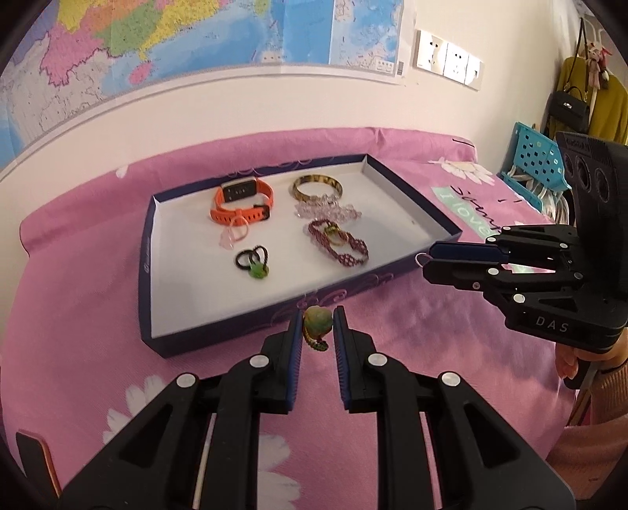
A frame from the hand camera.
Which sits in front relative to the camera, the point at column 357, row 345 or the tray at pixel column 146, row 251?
The point at column 357, row 345.
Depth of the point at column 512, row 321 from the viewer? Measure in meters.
About 0.093 m.
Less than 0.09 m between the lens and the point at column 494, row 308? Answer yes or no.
No.
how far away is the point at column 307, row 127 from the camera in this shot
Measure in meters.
About 0.359 m.
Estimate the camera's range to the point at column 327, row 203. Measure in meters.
About 0.260 m.
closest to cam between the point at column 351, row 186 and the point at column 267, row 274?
The point at column 267, row 274.
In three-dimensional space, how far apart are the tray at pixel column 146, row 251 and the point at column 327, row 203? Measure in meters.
About 0.192 m.
